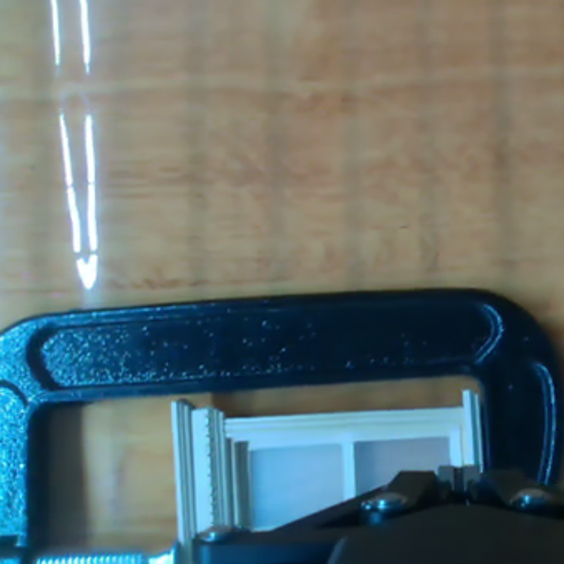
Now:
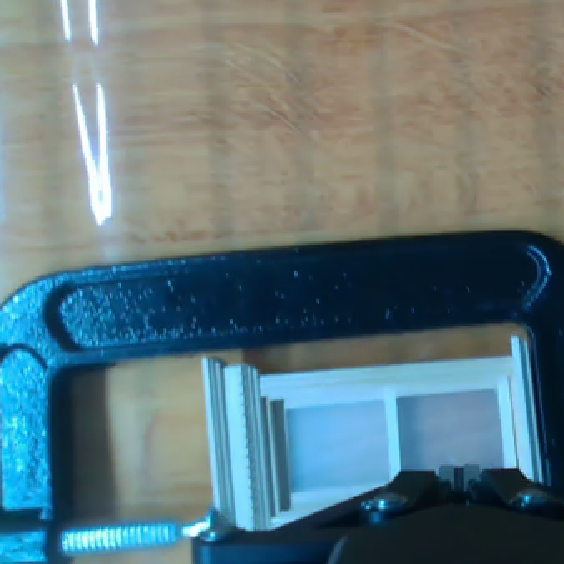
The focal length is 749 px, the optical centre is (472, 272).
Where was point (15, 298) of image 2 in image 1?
[1, 338]
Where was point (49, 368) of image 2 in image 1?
[29, 404]
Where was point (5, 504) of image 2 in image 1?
out of view
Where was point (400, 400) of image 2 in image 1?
[357, 444]
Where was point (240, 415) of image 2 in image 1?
[206, 454]
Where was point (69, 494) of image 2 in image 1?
[43, 524]
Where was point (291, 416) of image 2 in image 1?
[254, 457]
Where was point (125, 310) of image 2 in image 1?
[103, 352]
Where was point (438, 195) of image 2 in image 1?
[401, 253]
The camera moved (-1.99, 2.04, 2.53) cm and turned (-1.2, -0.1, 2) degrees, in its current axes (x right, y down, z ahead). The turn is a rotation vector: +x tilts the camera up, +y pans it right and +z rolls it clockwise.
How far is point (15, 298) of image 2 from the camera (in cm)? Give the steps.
Same point in image 1: (1, 338)
Lens distortion: small
Without the rotation = (1, 338) rotated by (1.2, 0.1, -2) degrees = (6, 338)
Parallax in y = 338 - 298 = 40 px
Pixels from centre = 338 - 272 = 66 px
Depth = (focal length · move down - pixels from centre · move ahead) / parallax = (749 · 2.04 - 66 · 2.53) / 40 = (1527.96 - 166.98) / 40 = 1360.98 / 40 = 34.0 cm
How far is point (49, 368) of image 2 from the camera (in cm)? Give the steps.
Same point in image 1: (29, 404)
Lens distortion: small
Without the rotation = (29, 404) rotated by (1.2, 0.1, -2) degrees = (37, 403)
Parallax in y = 403 - 368 = 35 px
Pixels from centre = 403 - 272 = 131 px
Depth = (focal length · move down - pixels from centre · move ahead) / parallax = (749 · 2.04 - 131 · 2.53) / 35 = (1527.96 - 331.43) / 35 = 1196.53 / 35 = 34.2 cm
